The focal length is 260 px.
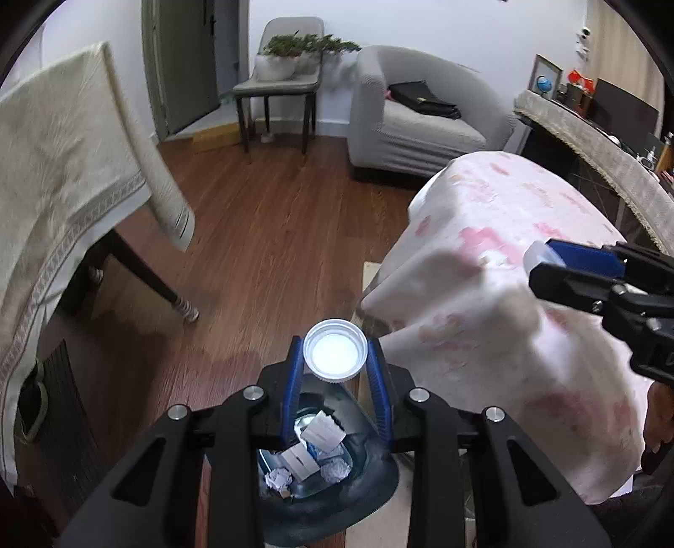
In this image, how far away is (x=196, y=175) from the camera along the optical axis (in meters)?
1.16

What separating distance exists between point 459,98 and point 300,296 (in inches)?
48.70

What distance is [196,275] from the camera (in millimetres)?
771

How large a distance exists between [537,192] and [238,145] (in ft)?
5.27

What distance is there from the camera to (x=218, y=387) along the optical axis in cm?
56.9

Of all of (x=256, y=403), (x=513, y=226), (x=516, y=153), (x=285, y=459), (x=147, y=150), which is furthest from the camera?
(x=516, y=153)

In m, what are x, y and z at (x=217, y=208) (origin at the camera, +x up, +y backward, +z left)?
(0.300, -0.988, 0.496)

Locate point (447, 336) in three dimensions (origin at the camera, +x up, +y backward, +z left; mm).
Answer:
(-45, -188, -89)

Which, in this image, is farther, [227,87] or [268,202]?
[227,87]

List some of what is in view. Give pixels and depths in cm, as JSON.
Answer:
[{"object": "wood floor", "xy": [269, 235], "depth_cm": 90.0}, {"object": "pink-clothed worktop", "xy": [497, 269], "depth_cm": 15.7}]

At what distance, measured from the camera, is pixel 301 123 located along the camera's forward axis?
145.4 cm

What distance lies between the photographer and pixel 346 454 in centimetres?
49.0

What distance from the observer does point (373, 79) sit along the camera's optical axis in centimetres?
71.8

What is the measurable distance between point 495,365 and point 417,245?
0.15 metres

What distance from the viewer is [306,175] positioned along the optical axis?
1.17m

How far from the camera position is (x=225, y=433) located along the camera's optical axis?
0.06 metres

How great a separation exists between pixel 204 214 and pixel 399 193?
86.9 centimetres

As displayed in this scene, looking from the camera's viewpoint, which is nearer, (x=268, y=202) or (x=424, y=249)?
(x=424, y=249)
